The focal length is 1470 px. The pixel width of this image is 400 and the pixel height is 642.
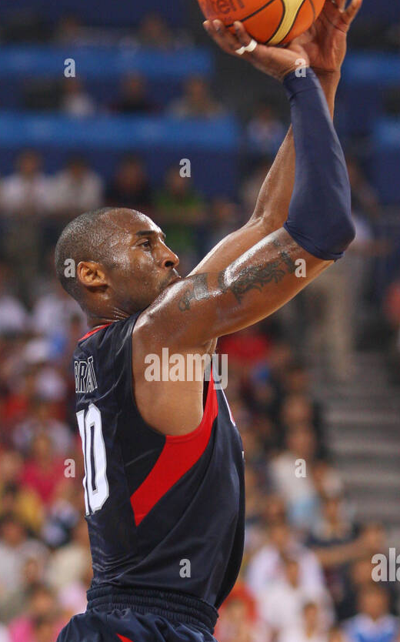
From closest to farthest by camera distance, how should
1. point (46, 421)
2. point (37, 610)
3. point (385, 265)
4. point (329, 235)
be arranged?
point (329, 235) < point (37, 610) < point (46, 421) < point (385, 265)

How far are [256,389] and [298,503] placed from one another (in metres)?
1.20

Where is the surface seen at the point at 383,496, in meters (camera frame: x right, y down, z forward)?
(1.58, 1.52, 12.64)

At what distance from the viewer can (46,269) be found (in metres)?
13.3

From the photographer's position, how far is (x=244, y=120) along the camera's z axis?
1586cm

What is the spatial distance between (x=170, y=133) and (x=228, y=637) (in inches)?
244

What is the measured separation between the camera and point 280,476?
11495 millimetres

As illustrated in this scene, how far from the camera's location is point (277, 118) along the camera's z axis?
14.9m

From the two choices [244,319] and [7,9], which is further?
[7,9]

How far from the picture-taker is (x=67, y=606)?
9967 mm

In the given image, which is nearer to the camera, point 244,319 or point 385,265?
point 244,319

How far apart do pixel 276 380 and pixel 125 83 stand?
4.13 m

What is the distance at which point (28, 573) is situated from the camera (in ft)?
33.5

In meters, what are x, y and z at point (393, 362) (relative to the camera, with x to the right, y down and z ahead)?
(1.81, 0.39, 13.81)

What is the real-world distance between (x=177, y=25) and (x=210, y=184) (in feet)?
10.3

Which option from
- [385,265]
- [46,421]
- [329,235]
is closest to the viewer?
[329,235]

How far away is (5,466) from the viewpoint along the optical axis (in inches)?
442

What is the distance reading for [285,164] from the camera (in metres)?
4.76

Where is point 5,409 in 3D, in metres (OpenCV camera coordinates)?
(-1.59, 0.72, 11.96)

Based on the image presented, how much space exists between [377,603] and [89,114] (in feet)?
21.6

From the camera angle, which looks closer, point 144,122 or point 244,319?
point 244,319

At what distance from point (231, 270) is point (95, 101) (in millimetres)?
11644

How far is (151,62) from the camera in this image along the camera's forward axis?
15.5 m
